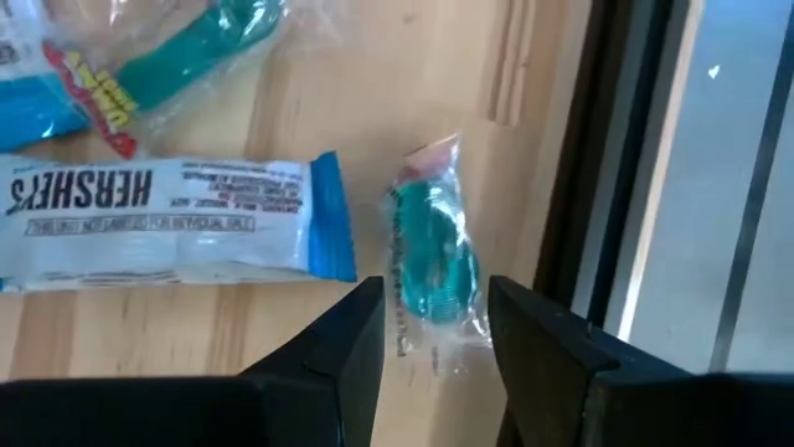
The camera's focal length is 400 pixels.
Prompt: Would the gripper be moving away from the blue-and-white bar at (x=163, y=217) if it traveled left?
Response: no

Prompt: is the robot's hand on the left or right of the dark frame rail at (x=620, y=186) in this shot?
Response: left

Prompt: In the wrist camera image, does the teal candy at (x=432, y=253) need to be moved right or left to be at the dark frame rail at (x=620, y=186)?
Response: right

